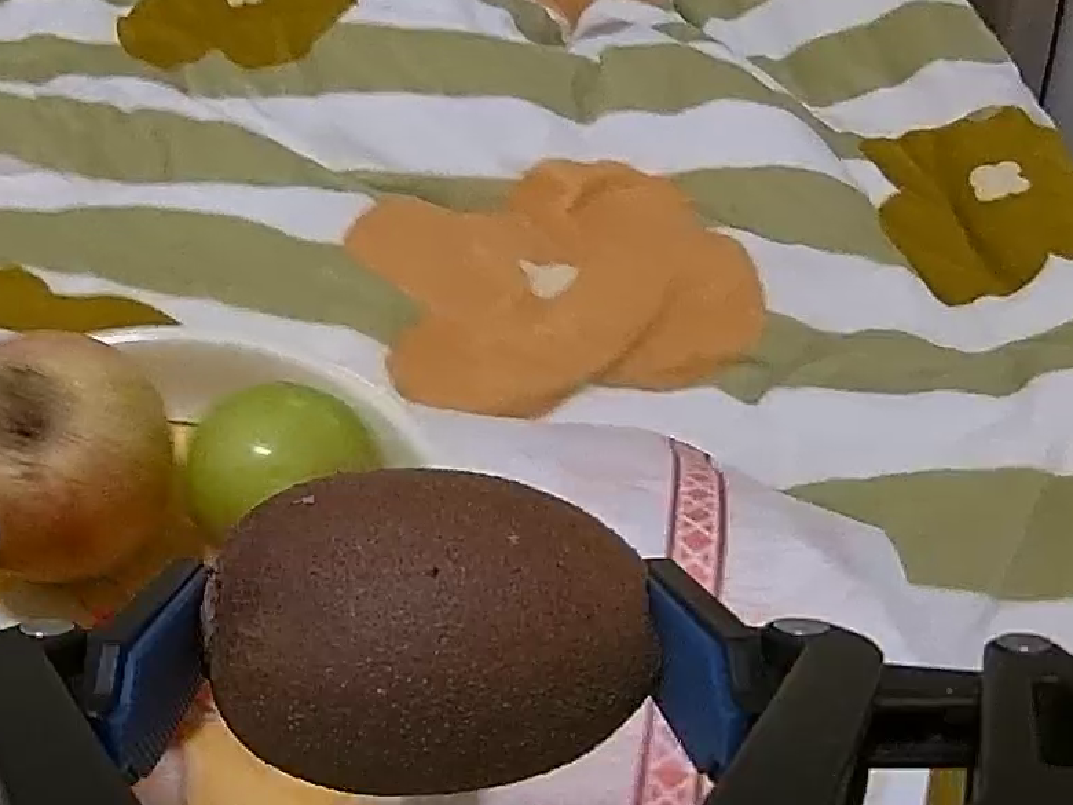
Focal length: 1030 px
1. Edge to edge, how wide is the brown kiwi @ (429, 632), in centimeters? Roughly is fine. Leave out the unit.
6
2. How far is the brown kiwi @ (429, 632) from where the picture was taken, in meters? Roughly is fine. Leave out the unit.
0.11
